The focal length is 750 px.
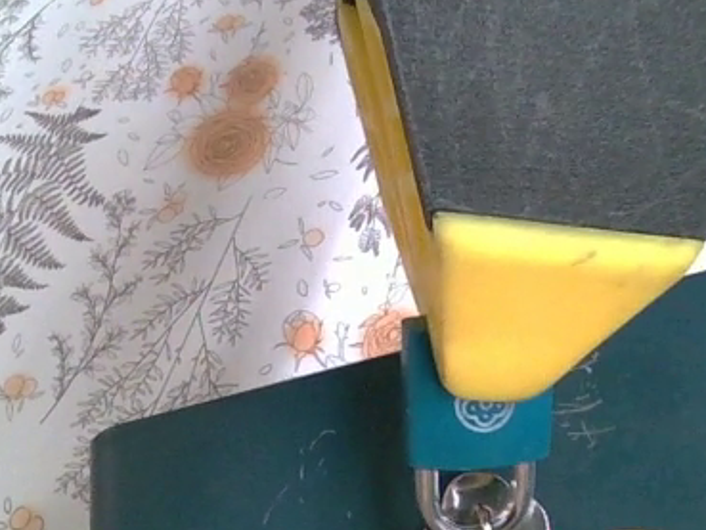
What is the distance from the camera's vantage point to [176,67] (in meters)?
0.42

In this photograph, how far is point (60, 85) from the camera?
0.43 m

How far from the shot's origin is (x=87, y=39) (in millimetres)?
450

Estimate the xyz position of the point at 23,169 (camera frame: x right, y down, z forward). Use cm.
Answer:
(-17.9, -5.2, 40.3)

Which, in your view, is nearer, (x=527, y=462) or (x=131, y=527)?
(x=527, y=462)

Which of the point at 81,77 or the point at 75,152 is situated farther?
the point at 81,77

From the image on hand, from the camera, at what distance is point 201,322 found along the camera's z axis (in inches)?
12.96

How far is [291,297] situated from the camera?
327 mm

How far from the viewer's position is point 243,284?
33.5cm

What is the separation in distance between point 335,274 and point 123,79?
0.19 metres

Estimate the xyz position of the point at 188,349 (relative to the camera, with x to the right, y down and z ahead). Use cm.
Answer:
(-7.2, 3.7, 32.3)

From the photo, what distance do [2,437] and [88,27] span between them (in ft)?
0.85

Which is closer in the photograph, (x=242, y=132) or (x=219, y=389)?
(x=219, y=389)

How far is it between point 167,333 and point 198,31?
0.19 metres

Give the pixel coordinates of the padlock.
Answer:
(477,416)

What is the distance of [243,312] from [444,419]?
0.696ft

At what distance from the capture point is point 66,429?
0.31m

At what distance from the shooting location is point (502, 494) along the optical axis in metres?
0.14
